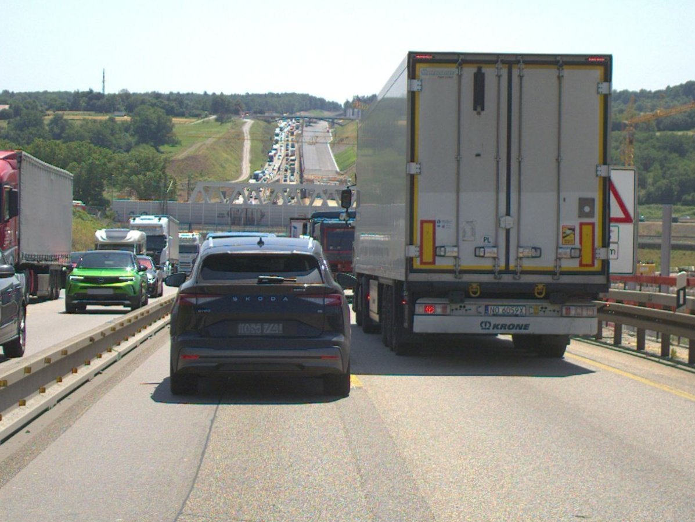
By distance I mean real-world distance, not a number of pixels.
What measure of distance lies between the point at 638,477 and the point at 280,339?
620cm

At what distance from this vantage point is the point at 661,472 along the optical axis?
13.9 m

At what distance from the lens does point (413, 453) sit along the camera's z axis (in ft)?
48.0

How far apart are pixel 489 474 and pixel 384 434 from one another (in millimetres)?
2776

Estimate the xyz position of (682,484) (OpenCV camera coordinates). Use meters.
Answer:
(2.17, 1.43, 12.93)

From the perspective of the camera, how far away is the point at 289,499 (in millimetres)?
11902

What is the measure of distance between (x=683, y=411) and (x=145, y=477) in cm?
739

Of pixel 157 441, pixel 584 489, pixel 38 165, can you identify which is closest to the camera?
pixel 584 489

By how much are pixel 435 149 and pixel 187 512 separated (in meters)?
14.2

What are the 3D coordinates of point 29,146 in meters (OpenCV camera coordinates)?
(-8.22, -2.95, 51.31)

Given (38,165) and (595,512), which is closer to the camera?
(595,512)

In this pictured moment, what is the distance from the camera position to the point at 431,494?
12133 mm

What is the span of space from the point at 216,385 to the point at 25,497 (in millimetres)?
7153

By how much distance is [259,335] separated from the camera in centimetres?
1889

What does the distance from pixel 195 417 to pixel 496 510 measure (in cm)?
624

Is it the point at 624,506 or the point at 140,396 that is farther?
the point at 140,396

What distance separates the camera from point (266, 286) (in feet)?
61.6

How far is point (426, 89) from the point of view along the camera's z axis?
81.3 feet

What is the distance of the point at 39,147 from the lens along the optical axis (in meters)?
51.4

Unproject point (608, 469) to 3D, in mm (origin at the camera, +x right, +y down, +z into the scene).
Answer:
(1801, 1426, 13766)

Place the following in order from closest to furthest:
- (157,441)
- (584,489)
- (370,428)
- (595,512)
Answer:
1. (595,512)
2. (584,489)
3. (157,441)
4. (370,428)

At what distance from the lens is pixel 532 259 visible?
2487 centimetres

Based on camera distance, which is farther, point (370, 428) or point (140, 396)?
point (140, 396)
